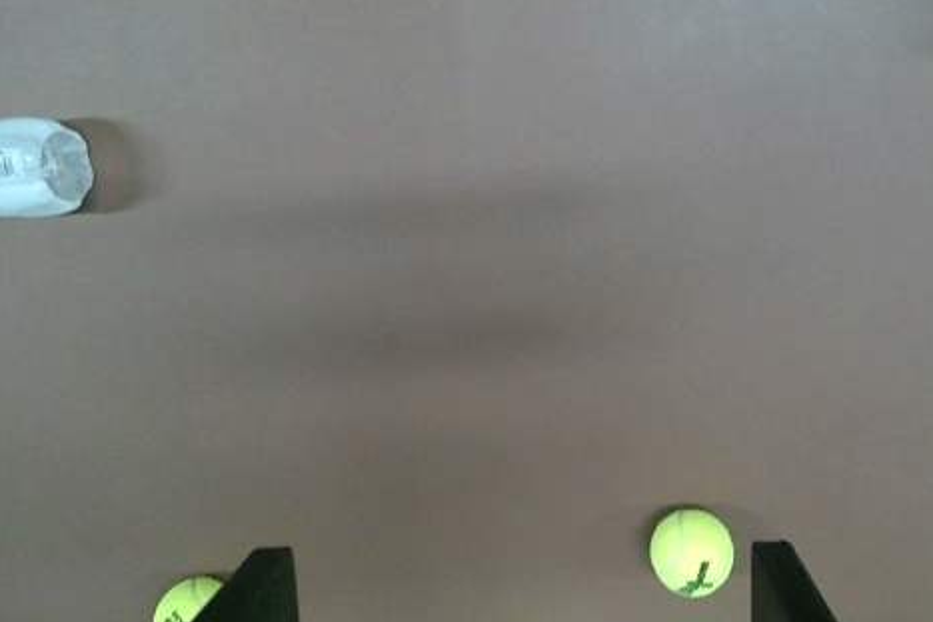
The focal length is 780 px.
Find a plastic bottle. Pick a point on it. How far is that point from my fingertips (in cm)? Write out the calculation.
Where the fingertips would meet: pixel (525, 555), depth ≈ 16.4 cm
Plastic bottle: pixel (10, 173), depth ≈ 55.3 cm
Ahead = object depth − fingertip depth = 55.3 − 16.4 = 38.9 cm
Right of the fingertips ≈ -39.8 cm
Down from the fingertips ≈ -13.2 cm
Straight-line distance = √(ahead² + right² + down²) = √(38.9² + (-39.8)² + (-13.2)²) = 57.2 cm
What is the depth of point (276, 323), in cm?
64.8
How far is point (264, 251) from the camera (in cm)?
63.2
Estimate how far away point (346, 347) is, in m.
0.649
